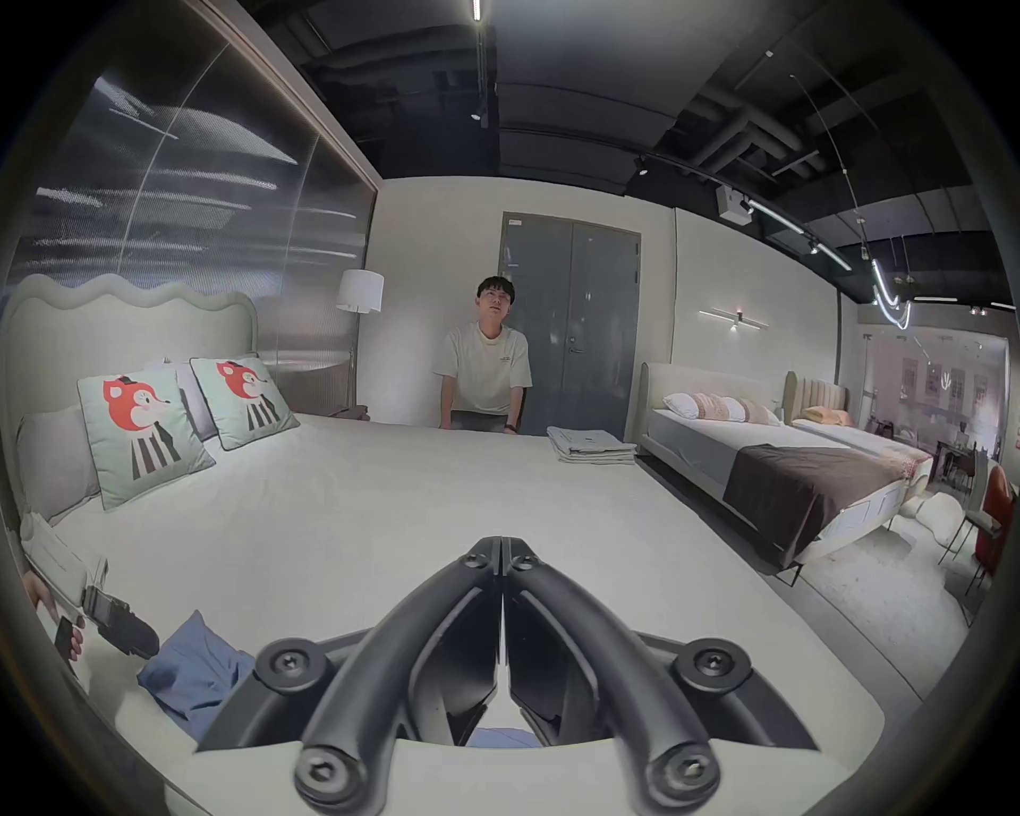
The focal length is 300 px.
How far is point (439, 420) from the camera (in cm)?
285.5
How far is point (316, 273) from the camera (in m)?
1.888
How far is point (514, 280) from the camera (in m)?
2.701
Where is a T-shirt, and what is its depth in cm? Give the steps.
Location: (486, 366)
Endpoints: (437, 361), (530, 374)
Apparent size = sqrt((530 - 437)^2 + (374 - 361)^2) = 94 px
Actual size: about 46.9 cm
Depth = focal length * actual size / apparent size = 300 * 46.9 / 94 = 149.7 cm
